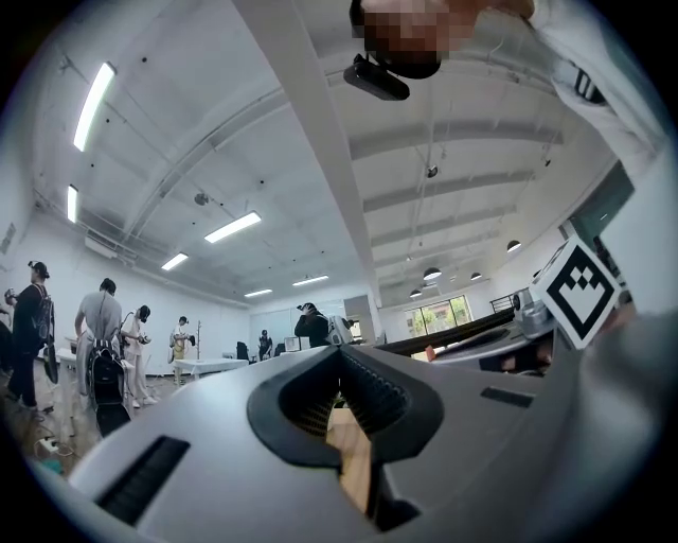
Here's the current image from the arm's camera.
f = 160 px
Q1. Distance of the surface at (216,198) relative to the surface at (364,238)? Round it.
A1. 3.0m

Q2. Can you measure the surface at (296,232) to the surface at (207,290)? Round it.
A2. 4.0m

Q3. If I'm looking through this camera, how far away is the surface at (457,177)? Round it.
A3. 3.0m

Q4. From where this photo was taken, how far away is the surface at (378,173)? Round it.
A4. 2.9m

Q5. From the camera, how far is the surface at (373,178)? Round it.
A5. 3.0m

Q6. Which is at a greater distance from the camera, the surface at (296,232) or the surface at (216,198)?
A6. The surface at (296,232)

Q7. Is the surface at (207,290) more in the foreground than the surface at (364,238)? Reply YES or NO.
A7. NO

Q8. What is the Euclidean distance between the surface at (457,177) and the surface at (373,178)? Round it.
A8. 2.1m

